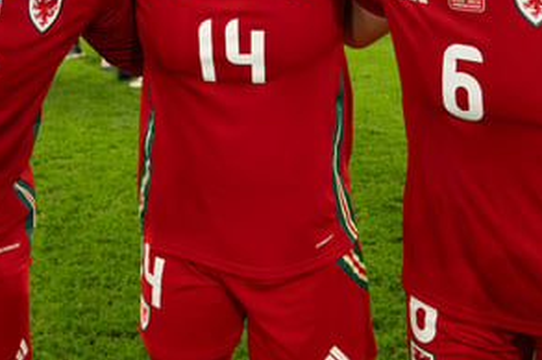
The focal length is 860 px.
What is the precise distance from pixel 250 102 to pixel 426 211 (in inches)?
19.7

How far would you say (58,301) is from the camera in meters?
3.82

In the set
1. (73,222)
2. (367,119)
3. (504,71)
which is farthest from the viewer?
(367,119)

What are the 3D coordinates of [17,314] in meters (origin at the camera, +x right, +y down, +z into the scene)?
(-0.65, 0.34, 2.23)

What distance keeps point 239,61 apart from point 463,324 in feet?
2.65

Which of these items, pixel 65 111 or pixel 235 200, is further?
pixel 65 111

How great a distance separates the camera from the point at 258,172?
2.16 m

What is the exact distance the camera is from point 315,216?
224 centimetres

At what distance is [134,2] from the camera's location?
227cm

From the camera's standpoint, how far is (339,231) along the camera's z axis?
2.29m

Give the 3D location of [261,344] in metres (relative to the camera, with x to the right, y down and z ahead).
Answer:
(-0.02, 0.42, 2.25)

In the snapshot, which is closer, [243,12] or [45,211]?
[243,12]

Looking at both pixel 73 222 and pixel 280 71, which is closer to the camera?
pixel 280 71

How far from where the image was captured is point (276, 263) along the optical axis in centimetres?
220

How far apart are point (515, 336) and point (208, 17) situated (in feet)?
3.42

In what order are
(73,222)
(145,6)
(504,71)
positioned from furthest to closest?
(73,222) > (145,6) > (504,71)

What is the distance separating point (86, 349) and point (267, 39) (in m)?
1.86

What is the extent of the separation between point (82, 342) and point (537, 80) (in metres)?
2.30

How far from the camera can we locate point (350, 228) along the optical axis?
233 cm

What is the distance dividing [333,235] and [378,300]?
1.64 meters

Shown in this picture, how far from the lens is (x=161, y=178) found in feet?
7.39

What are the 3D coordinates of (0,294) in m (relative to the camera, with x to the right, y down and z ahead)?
(-0.68, 0.28, 2.18)

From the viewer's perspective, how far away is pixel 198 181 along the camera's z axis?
2192mm
